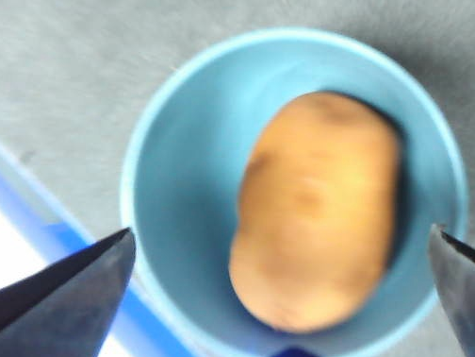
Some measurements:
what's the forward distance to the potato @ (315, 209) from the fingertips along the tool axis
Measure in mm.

15 millimetres.

